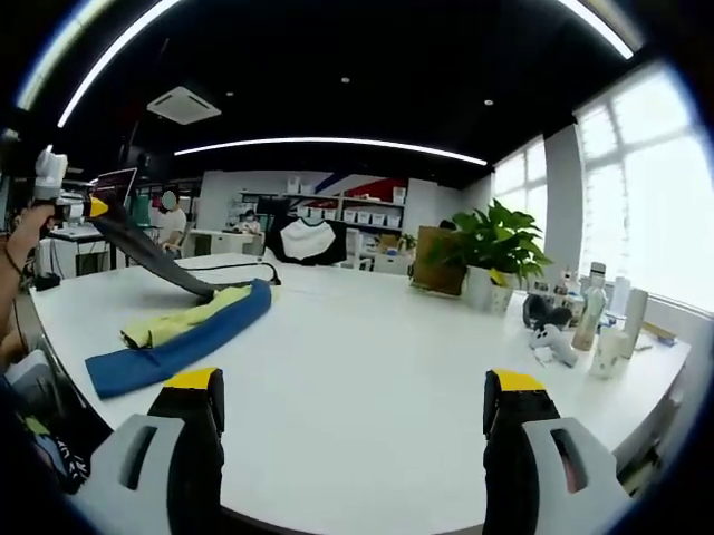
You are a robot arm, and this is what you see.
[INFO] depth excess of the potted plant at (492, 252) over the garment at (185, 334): 392 mm
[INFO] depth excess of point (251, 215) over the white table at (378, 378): 4386 mm
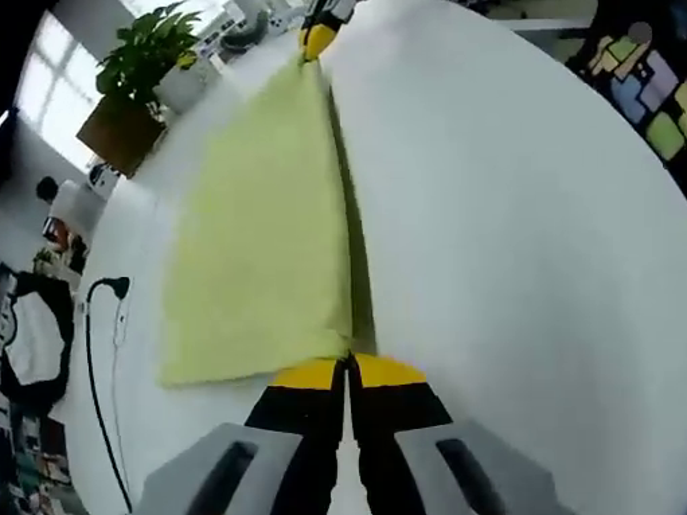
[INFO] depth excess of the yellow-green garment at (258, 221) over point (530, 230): 97 mm
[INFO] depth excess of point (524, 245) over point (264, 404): 47 mm
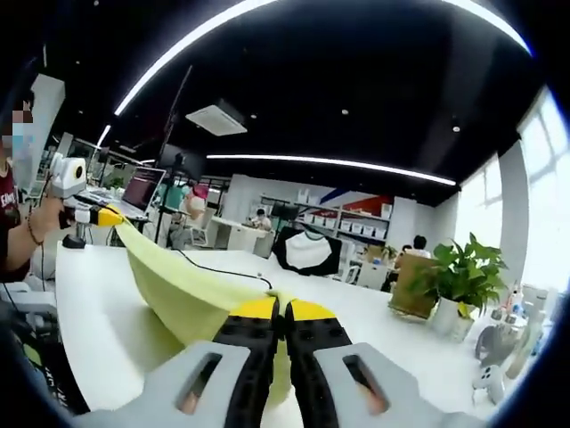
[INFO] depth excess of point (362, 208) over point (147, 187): 4129 mm
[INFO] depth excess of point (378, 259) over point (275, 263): 1397 mm
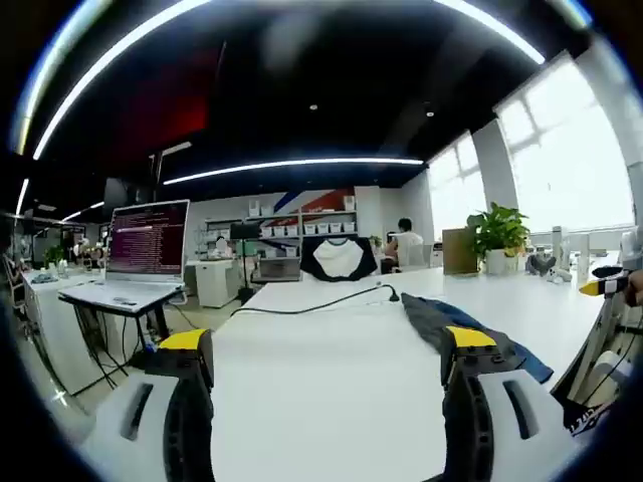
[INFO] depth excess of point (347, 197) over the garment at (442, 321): 5112 mm
